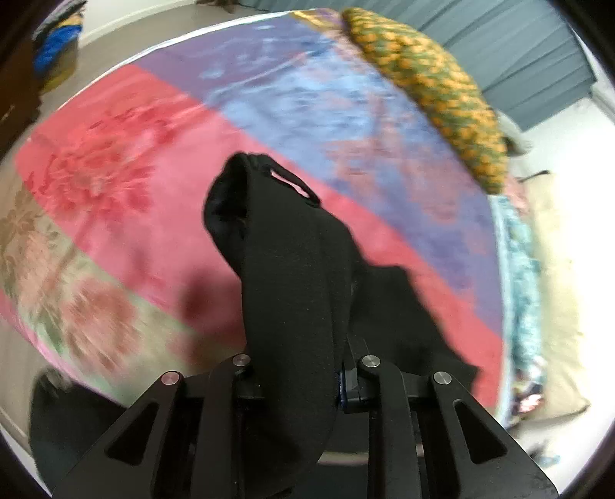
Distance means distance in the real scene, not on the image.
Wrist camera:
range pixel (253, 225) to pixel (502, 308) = 959 mm.
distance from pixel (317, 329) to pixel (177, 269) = 155 mm.
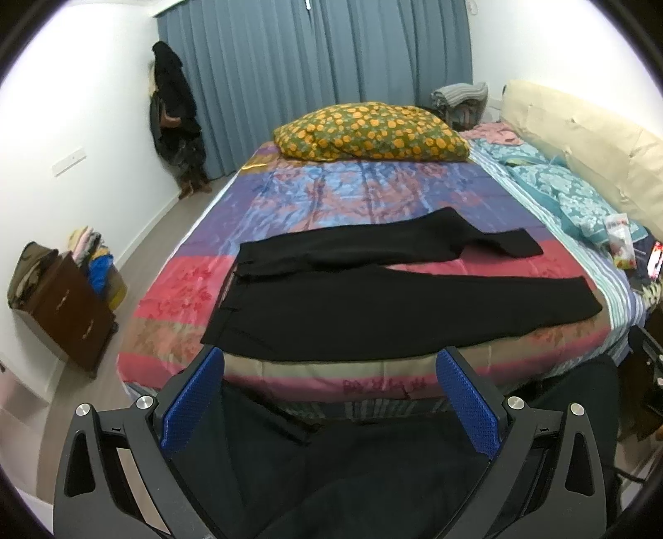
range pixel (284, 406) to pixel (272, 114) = 2420 mm.
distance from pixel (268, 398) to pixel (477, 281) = 459 mm.
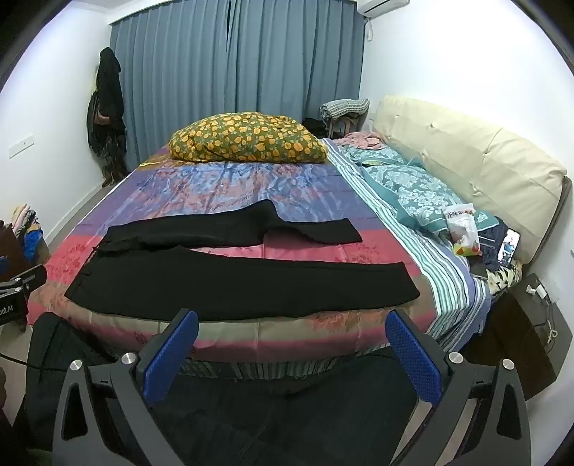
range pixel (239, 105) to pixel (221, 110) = 202 mm.
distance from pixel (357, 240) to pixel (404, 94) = 1479 mm.
